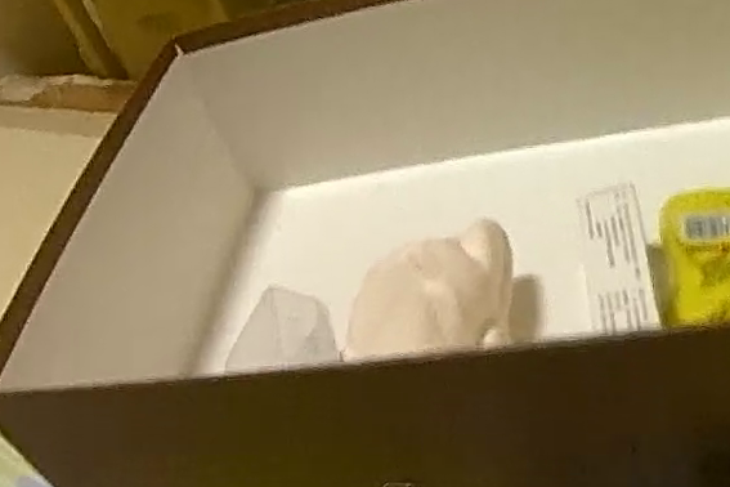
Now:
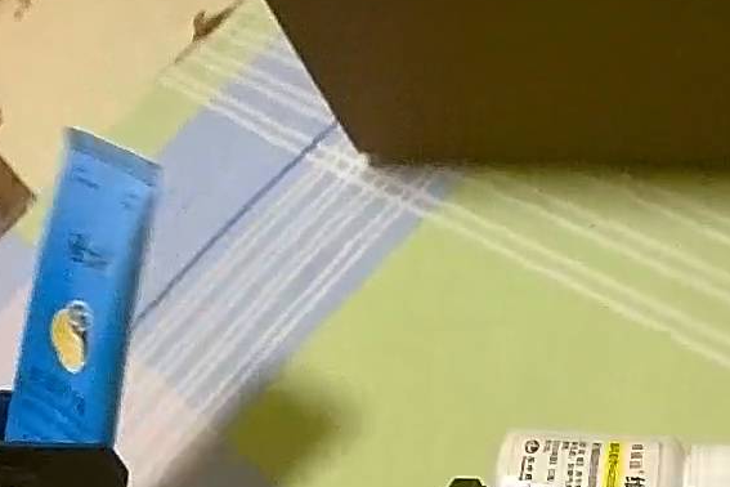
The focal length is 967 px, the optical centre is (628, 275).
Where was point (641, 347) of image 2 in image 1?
out of view
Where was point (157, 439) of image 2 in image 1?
out of view
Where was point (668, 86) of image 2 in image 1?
out of view
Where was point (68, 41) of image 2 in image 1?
out of view
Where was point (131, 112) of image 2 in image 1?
out of view
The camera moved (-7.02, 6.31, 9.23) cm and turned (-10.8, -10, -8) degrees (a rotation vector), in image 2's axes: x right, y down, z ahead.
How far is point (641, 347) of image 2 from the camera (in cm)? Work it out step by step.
Match in image 1: out of view, so can't triangulate
Depth ~ 26.4 cm
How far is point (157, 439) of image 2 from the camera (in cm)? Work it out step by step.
Match in image 1: out of view, so can't triangulate
Depth ~ 27.8 cm
